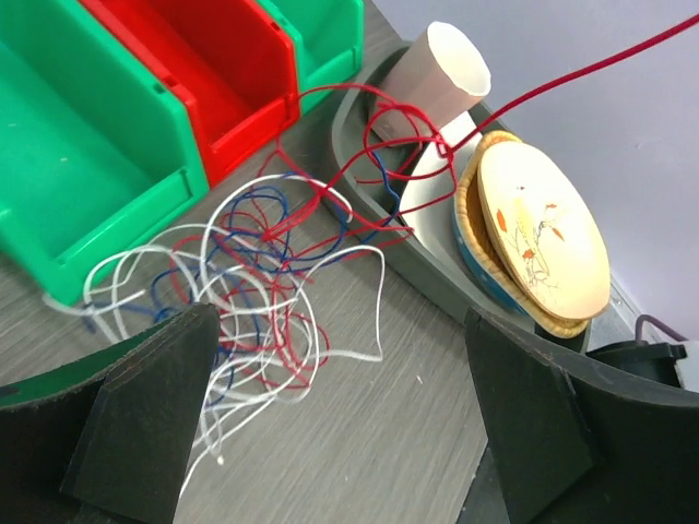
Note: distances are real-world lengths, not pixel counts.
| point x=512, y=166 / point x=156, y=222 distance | 0.345 m |
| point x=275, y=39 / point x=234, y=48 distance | 0.043 m |
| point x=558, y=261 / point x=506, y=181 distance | 0.099 m |
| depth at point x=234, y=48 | 0.349 m |
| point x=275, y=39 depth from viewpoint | 0.327 m |
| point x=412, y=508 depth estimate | 0.338 m |
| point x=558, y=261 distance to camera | 0.441 m |
